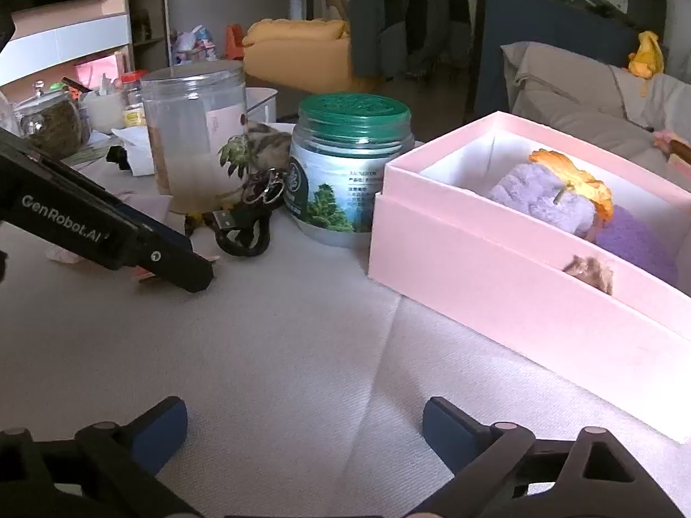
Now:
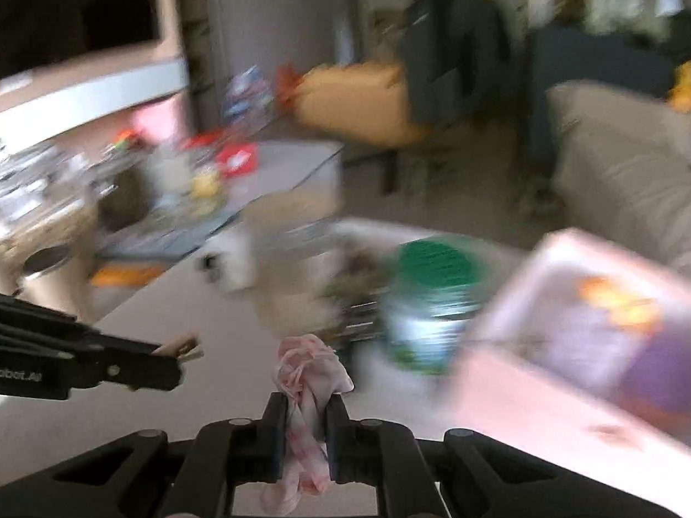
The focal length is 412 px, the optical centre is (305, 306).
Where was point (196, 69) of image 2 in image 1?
[141, 26]
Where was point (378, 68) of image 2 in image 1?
[324, 23]
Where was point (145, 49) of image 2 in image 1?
[93, 4]
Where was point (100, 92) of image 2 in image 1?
[46, 43]
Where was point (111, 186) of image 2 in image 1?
[42, 121]
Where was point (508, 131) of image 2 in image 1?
[457, 93]
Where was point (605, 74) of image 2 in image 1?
[559, 37]
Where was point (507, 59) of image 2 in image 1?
[458, 18]
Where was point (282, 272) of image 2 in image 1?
[180, 131]
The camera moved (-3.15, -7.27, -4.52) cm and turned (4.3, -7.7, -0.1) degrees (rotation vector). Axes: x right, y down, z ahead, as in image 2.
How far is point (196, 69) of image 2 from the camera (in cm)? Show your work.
In image 1: (141, 26)
Lens distortion: too large to triangulate
Estimated depth ~ 236.1 cm
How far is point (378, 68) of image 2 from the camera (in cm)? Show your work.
In image 1: (324, 23)
Lens distortion: too large to triangulate
Estimated depth ~ 171.0 cm
